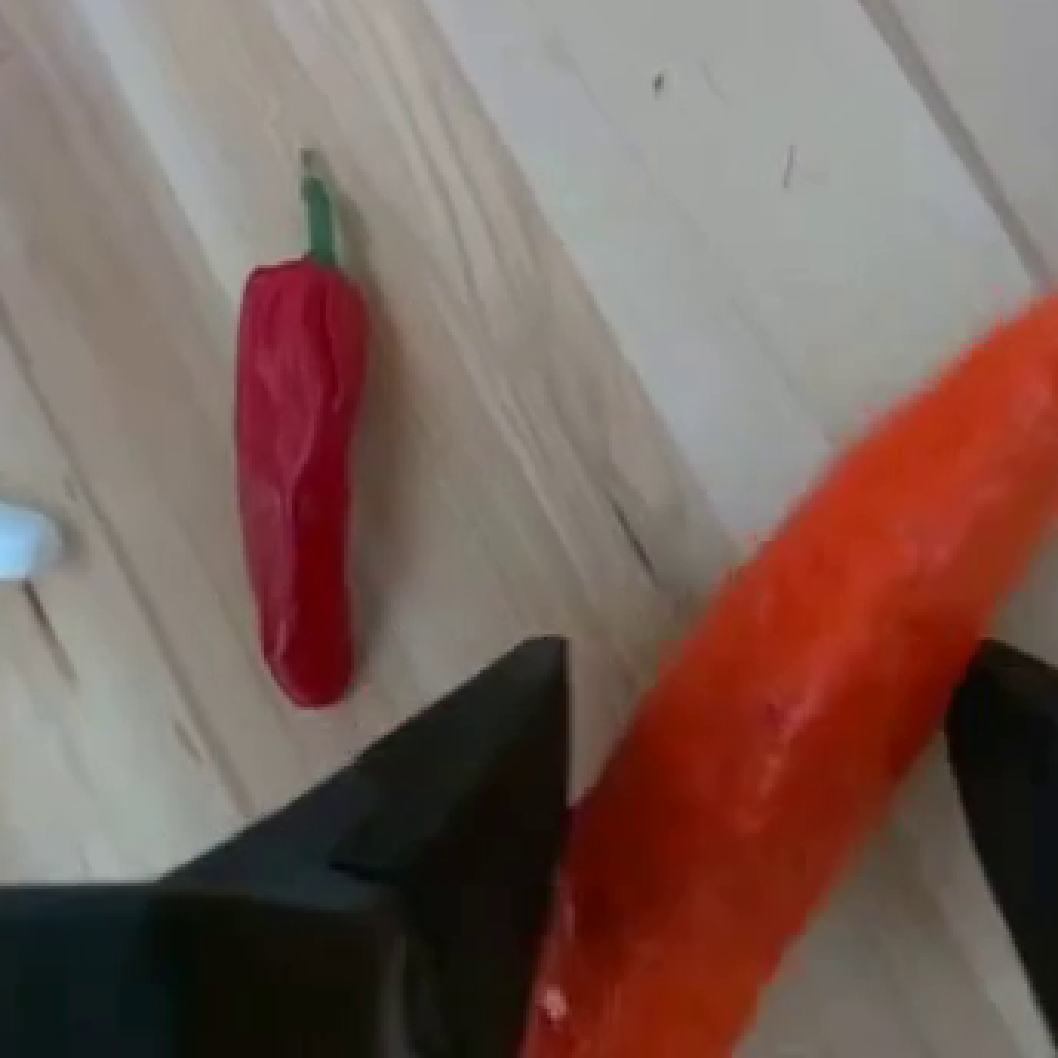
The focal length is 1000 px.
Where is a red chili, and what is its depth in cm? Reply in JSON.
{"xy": [296, 447], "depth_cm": 11.6}
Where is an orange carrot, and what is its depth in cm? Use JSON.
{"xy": [859, 628], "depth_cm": 8.7}
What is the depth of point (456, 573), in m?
0.122
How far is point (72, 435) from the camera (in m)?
0.137
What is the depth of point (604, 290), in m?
0.117
